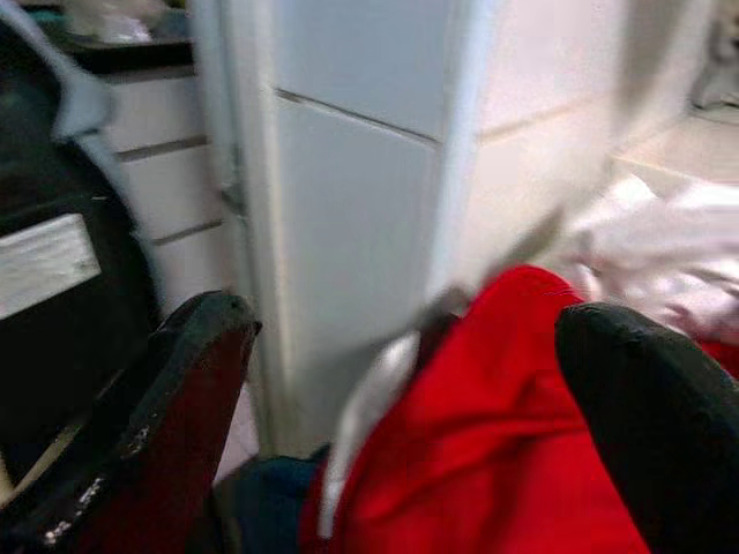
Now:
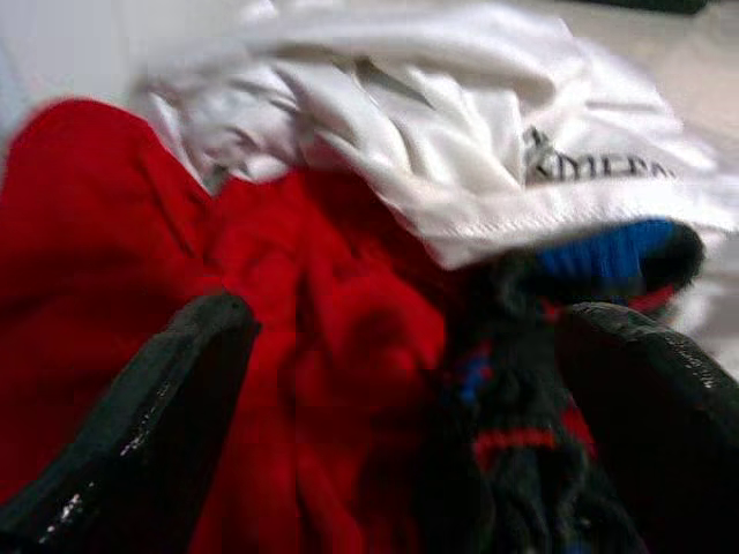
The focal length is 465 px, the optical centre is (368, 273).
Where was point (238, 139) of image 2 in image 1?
[676, 315]
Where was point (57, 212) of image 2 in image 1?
[519, 361]
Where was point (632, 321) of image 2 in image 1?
on the gripper
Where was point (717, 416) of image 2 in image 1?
on the gripper
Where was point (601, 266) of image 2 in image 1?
out of view
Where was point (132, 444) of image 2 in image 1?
on the gripper
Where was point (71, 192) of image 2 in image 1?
[527, 344]
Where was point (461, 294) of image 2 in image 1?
out of view
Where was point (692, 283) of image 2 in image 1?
out of view
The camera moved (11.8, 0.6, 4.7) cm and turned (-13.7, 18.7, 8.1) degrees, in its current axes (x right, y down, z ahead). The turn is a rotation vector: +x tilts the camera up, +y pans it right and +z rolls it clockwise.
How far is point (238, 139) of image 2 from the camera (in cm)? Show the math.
Same point in image 1: (676, 315)
Lens distortion: small
With the camera's turn undone = (676, 315) rotated by (13.7, -18.7, -8.1) degrees = (489, 176)
Shift in x = 489 - 238 = 251 px
Pixels from centre = 489 - 368 = 121 px
Depth = (focal length * move right - pixels from centre * move ahead) / shift = (465 * 11.8 - 121 * 4.7) / 251 = (5487 - 568.7) / 251 = 4918.3 / 251 = 19.6 cm
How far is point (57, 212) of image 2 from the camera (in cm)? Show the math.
Same point in image 1: (519, 361)
Lens distortion: small
With the camera's turn undone = (519, 361) rotated by (13.7, -18.7, -8.1) degrees = (364, 236)
Shift in x = 364 - 57 = 307 px
Pixels from centre = 364 - 368 = -4 px
Depth = (focal length * move right - pixels from centre * move ahead) / shift = (465 * 11.8 - (-4) * 4.7) / 307 = (5487 - (-18.8)) / 307 = 5505.8 / 307 = 17.9 cm
